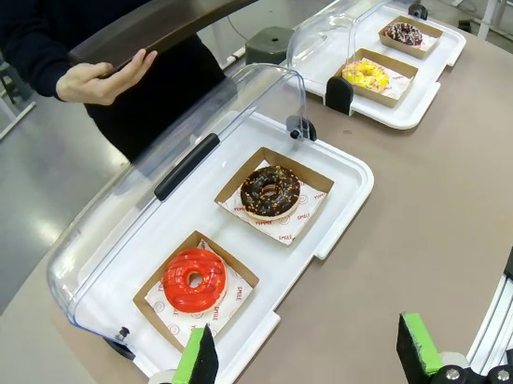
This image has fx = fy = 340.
(1) How far should the jaws open to grab the chocolate donut at pixel column 270, row 191?
A: 5 centimeters
B: 34 centimeters
C: 18 centimeters
D: 9 centimeters
Solution: D
(2) Which has more distance from the camera: the red-glazed donut at pixel column 189, row 299 or the chocolate donut at pixel column 270, row 191?
A: the chocolate donut
B: the red-glazed donut
Solution: A
